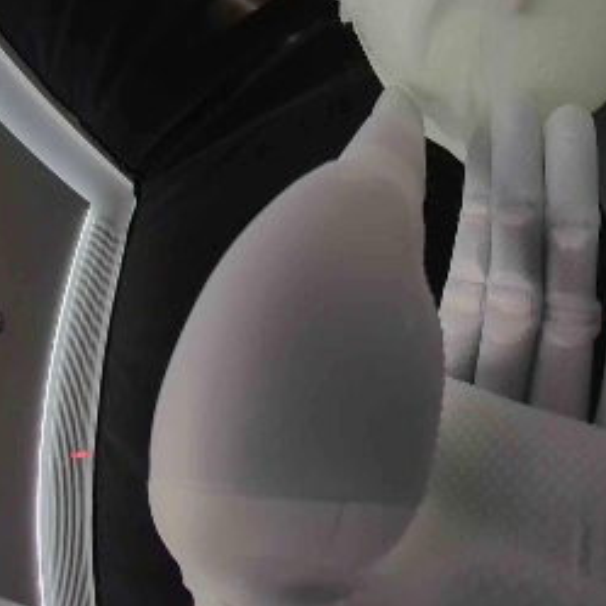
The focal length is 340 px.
Input: which is deeper the spot at (164, 25) or the spot at (120, 293)
Output: the spot at (120, 293)
Input: which is deeper the spot at (127, 79) or the spot at (120, 322)
Output: the spot at (120, 322)
Input: 70 inches — is the spot at (144, 93) closer than that to the camera? Write 1 for yes and 0 for no.
Output: 1
Input: Estimate the distance from the camera to the spot at (152, 334).
Output: about 40.8 inches
Input: In this picture, how far from the camera is the spot at (181, 147)?
Output: about 45.4 inches
